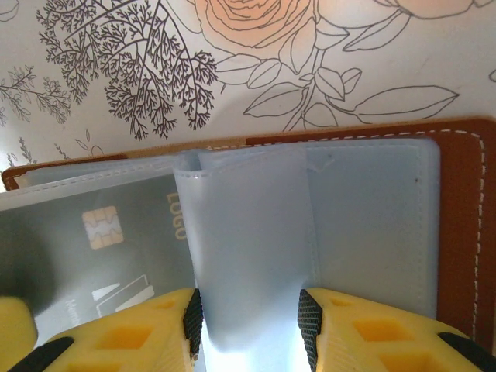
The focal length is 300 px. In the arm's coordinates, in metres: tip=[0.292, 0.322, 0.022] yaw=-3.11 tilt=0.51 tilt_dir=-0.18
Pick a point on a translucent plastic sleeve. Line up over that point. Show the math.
Translucent plastic sleeve: pixel (248, 233)
Where the gripper would land: (254, 301)
Gap right in the image ≈ 0.002 m
Gap up in the image ≈ 0.028 m
Image right, in the arm's axes = (cos(yaw), sin(yaw)) = (cos(-3.11), sin(-3.11)) = (-1.000, -0.032)
Image up, in the arm's axes = (-sin(yaw), cos(yaw)) = (0.032, -1.000)
Move = gap right × image right + gap up × image up = 0.002 × (-1.000, -0.032) + 0.028 × (0.032, -1.000) = (-0.001, -0.028) m
Target = tip + move = (0.292, 0.322) + (-0.001, -0.028) = (0.291, 0.294) m
Length of the move = √((-0.001)² + (-0.028)²) = 0.028 m
Lined up already (within 0.02 m)? 0.028 ≥ 0.02, so no
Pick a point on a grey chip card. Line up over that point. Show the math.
Grey chip card: pixel (101, 241)
Where the gripper would land: (254, 301)
Gap right in the image ≈ -0.054 m
Gap up in the image ≈ 0.013 m
Image right, in the arm's axes = (cos(yaw), sin(yaw)) = (cos(-3.11), sin(-3.11)) = (-1.000, -0.032)
Image up, in the arm's axes = (-sin(yaw), cos(yaw)) = (0.032, -1.000)
Move = gap right × image right + gap up × image up = -0.054 × (-1.000, -0.032) + 0.013 × (0.032, -1.000) = (0.054, -0.011) m
Target = tip + move = (0.292, 0.322) + (0.054, -0.011) = (0.346, 0.311) m
Length of the move = √(0.054² + (-0.011)²) = 0.055 m
Lined up already (within 0.02 m)? 0.055 ≥ 0.02, so no
